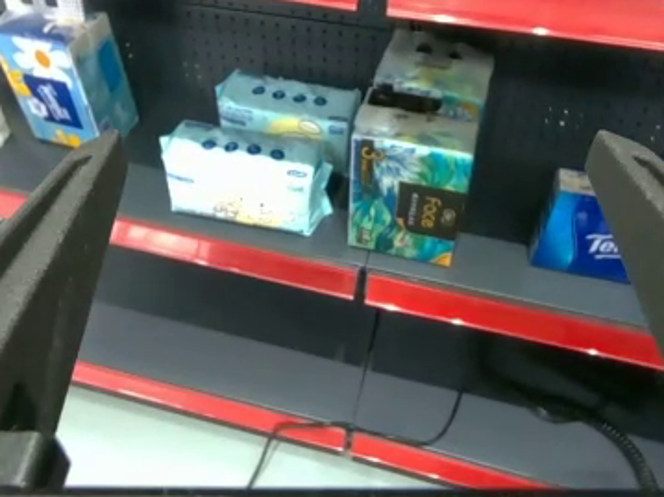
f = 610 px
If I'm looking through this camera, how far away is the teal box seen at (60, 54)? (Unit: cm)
Approximately 76.6 centimeters.
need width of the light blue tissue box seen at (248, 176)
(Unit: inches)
Approximately 4.6 inches.
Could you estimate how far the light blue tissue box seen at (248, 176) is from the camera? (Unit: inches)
Approximately 28.7 inches.
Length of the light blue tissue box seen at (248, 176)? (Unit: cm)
Approximately 20.1 centimeters.
